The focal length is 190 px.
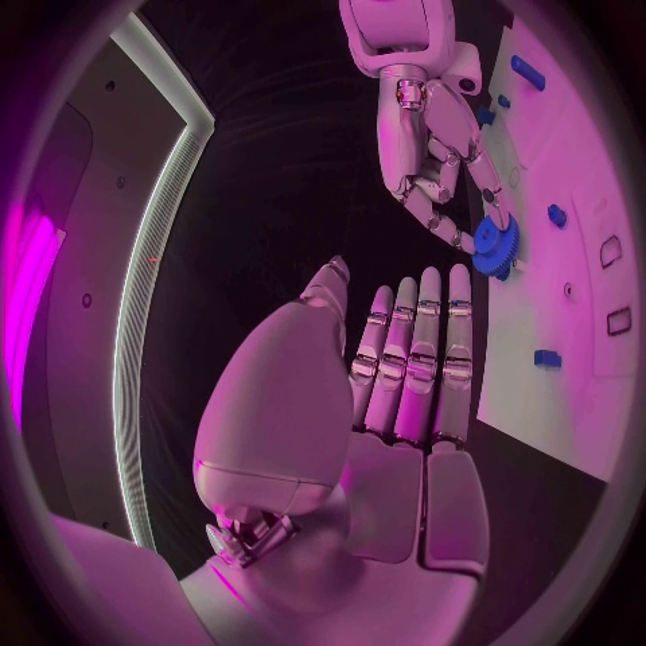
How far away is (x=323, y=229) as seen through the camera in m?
0.689

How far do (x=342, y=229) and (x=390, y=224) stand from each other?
7.30 inches

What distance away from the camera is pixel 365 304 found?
616 mm

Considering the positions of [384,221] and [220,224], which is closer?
[384,221]

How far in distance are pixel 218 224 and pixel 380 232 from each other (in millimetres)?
823

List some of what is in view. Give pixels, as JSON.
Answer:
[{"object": "board", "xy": [564, 364]}, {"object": "blue gear", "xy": [495, 241]}, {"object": "small blue peg", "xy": [556, 214]}]

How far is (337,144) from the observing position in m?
0.742

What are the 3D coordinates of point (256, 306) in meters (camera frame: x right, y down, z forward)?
(-0.281, -0.059, 0.713)

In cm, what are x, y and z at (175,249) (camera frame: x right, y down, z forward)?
(-97.7, -38.9, 92.4)

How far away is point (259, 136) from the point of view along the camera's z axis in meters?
0.894

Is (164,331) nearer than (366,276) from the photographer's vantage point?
No

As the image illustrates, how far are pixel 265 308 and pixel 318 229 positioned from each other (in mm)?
325

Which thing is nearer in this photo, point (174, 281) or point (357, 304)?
point (357, 304)

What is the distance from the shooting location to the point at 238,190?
844mm

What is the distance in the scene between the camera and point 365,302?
0.618m

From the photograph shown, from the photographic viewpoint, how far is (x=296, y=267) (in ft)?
2.274

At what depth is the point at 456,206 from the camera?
1.822ft

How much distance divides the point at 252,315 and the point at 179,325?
0.514 m
